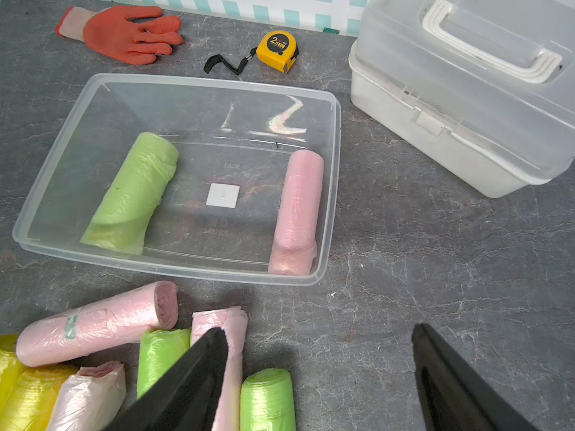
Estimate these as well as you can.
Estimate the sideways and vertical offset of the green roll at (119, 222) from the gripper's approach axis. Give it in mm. Left: 227mm / down: 47mm.
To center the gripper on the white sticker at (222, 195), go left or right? Left.
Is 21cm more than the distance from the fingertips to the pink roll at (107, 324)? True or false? False.
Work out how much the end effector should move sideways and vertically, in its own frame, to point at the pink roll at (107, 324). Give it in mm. Left: 212mm / down: 117mm.
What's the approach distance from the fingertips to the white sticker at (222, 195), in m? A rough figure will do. 0.24m.
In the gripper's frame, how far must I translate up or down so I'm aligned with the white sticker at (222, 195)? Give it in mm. Down: 44mm.
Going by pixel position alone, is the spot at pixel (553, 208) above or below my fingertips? Above.
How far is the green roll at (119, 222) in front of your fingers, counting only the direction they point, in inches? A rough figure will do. 7in.
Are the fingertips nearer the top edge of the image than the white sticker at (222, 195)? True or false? False.
